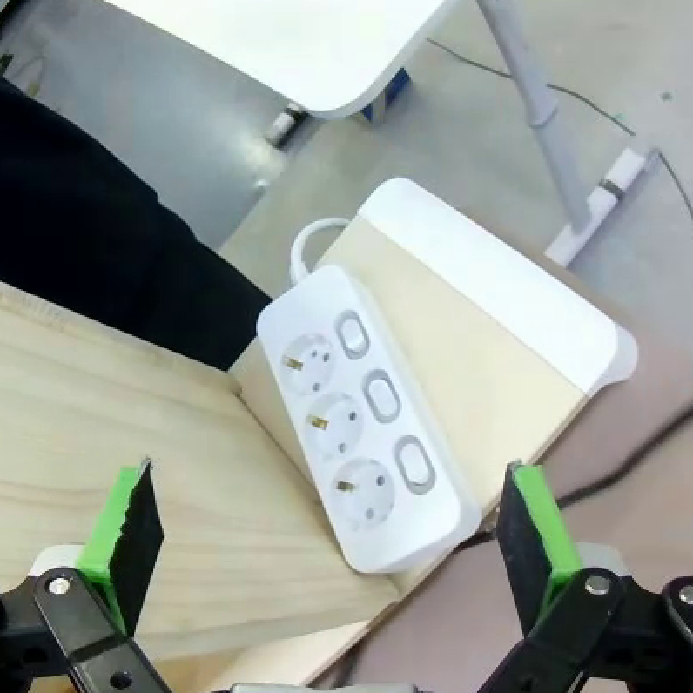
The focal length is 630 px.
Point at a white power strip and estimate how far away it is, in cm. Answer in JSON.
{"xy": [399, 504], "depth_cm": 30.6}
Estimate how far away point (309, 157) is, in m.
1.870
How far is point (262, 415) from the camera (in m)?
0.425
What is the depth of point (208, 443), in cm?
32.6
